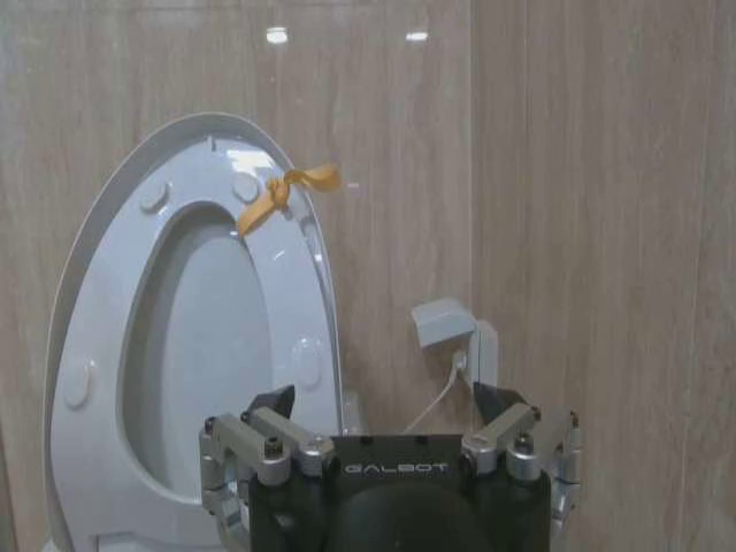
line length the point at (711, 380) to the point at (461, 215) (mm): 514
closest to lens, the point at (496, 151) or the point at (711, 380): point at (711, 380)
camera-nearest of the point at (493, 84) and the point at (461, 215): point at (493, 84)
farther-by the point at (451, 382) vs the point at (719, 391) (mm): 401
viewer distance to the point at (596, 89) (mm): 374
